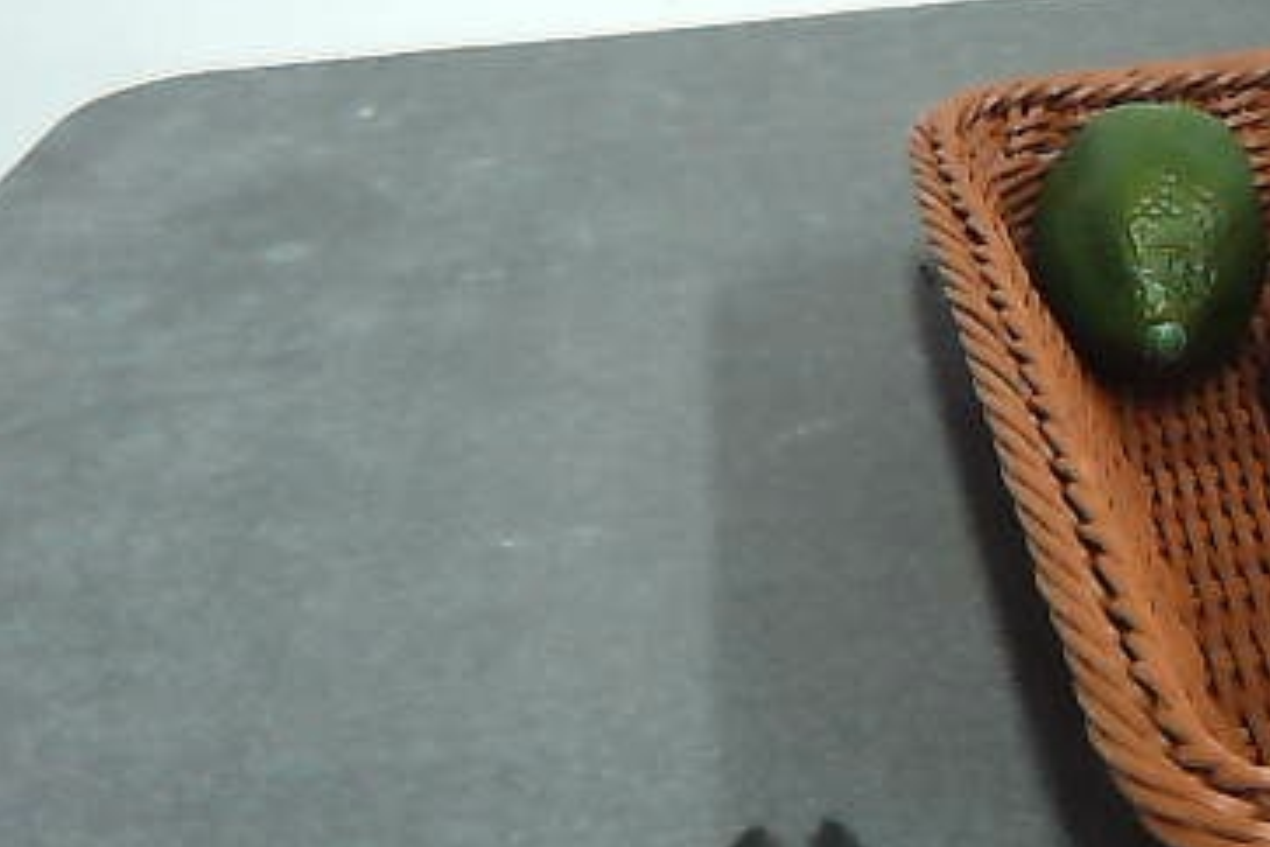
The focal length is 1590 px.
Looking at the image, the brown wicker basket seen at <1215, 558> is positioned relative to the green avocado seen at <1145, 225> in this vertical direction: down.
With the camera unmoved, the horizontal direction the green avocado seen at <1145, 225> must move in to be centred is left.
